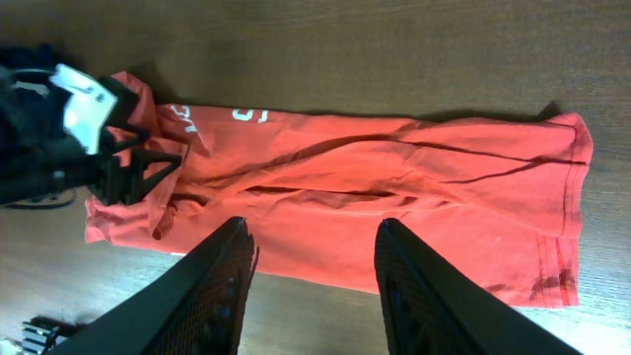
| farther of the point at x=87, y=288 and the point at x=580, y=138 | the point at x=87, y=288 |
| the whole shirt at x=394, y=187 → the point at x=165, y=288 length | 337 millimetres |
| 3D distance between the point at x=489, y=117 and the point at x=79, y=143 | 442 millimetres |
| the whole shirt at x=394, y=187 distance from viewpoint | 377 millimetres |
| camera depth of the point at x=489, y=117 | 347 millimetres |
